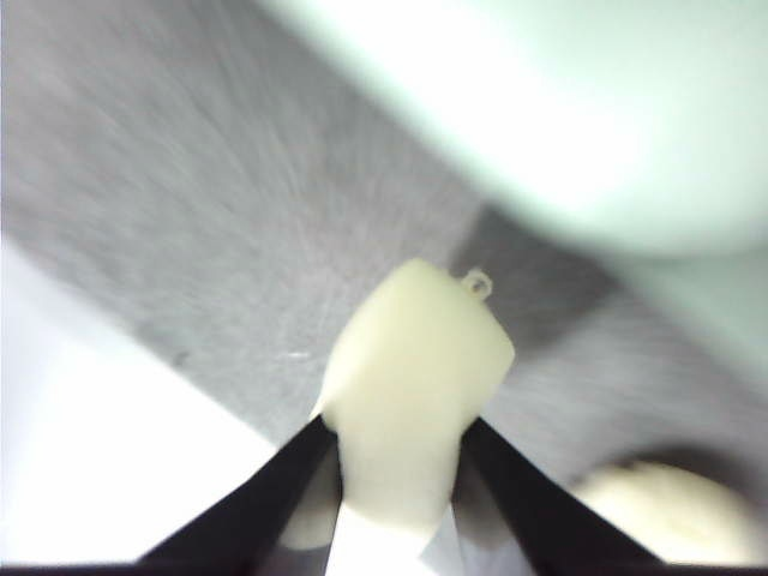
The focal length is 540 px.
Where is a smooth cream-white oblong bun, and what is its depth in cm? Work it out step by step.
Pixel: (423, 353)
Edges: (350, 514), (457, 280)
Span in the image = √((457 − 350)² + (514 − 280)²) = 257 px
True span ≈ 5.3 cm
Distance = focal length × true span / span in the image = 540 × 5.3 / 257 = 11.1 cm
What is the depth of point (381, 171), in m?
0.156
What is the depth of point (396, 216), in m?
0.160
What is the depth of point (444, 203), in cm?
15.5
